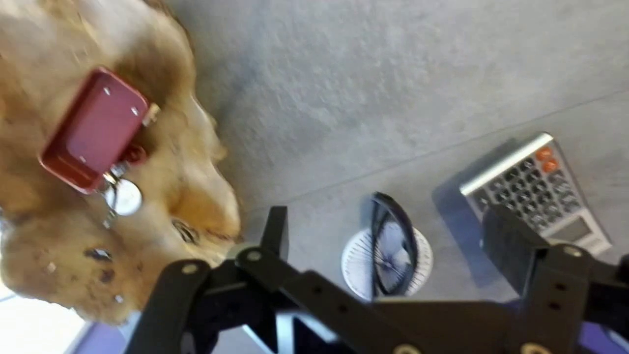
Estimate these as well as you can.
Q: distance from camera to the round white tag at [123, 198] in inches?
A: 13.9
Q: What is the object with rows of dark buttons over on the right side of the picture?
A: It is a calculator.
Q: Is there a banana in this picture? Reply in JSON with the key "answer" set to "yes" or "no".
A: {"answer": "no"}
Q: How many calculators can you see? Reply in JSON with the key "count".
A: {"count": 1}
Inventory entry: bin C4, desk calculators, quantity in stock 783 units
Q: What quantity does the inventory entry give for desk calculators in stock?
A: The inventory entry gives 783 units in stock.
